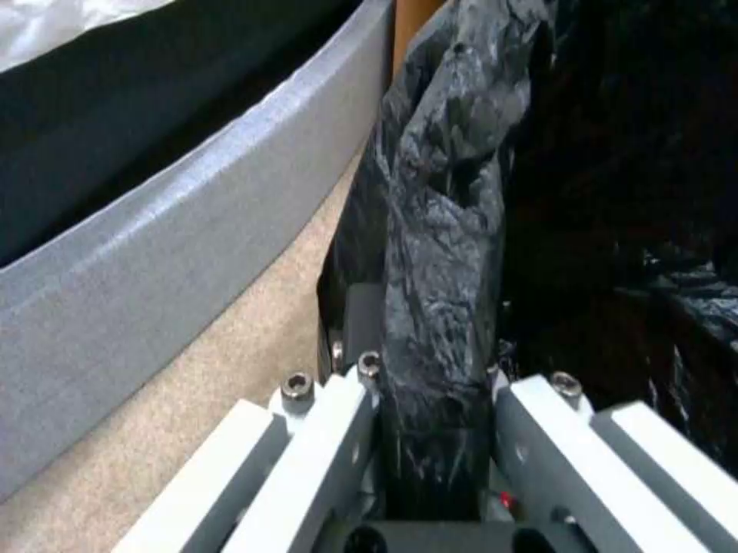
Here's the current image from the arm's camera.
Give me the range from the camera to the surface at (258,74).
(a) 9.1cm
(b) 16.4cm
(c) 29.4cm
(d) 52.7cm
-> (d) 52.7cm
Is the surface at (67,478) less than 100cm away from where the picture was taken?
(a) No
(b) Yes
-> (b) Yes
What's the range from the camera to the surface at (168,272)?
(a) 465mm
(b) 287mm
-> (a) 465mm
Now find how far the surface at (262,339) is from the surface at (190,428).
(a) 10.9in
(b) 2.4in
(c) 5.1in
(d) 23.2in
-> (c) 5.1in
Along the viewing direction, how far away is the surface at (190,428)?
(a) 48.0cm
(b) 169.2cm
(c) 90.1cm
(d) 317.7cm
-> (a) 48.0cm
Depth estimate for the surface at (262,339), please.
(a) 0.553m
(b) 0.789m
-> (a) 0.553m
